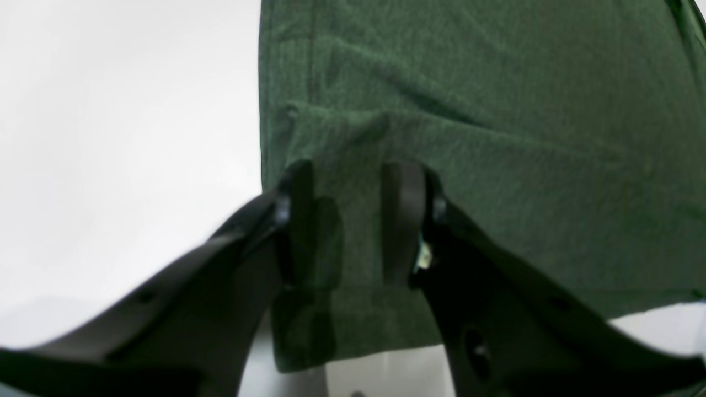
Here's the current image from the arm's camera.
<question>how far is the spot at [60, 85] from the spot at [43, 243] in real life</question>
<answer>6.6 centimetres.</answer>
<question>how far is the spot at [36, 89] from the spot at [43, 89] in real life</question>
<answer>0.2 centimetres.</answer>
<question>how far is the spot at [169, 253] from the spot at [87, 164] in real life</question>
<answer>5.0 centimetres.</answer>
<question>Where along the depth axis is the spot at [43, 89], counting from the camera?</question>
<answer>12.1 centimetres.</answer>
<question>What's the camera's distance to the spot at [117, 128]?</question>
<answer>13.0 centimetres.</answer>
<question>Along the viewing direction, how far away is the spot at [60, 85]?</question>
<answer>12.3 centimetres.</answer>
